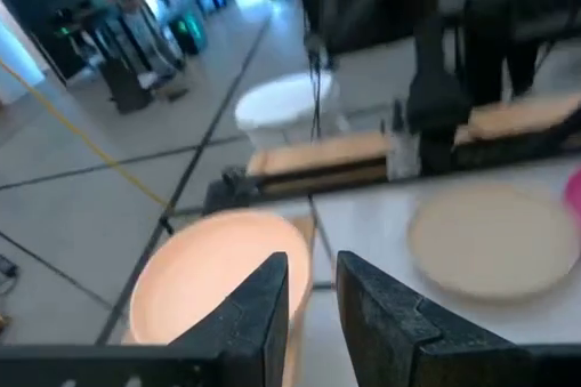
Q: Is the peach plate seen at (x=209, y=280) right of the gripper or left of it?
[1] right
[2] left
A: [2] left
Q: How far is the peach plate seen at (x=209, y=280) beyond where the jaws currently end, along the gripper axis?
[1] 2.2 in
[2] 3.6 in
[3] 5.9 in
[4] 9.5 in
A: [4] 9.5 in
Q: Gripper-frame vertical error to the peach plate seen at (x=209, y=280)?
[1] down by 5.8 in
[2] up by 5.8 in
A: [1] down by 5.8 in
